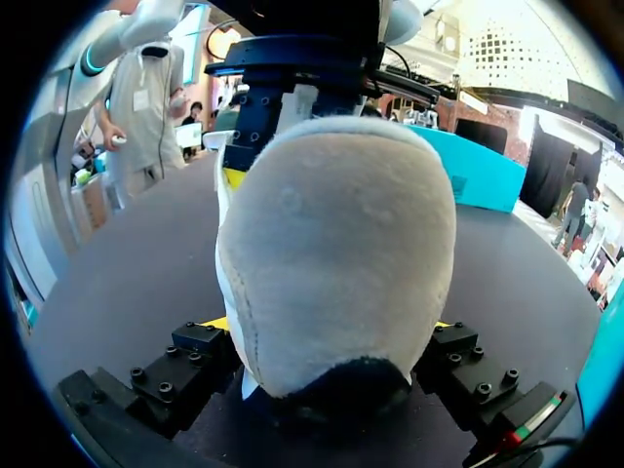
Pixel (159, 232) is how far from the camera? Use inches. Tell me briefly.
Measured from the camera, pixel (159, 232) is 8.1 in away.
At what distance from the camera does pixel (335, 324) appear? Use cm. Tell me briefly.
From the lens, pixel (335, 324) is about 4.9 cm away.
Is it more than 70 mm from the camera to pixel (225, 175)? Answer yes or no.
yes
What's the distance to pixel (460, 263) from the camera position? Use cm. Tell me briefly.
Pixel (460, 263) lies at roughly 20.1 cm from the camera.
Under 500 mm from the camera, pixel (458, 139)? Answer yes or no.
yes
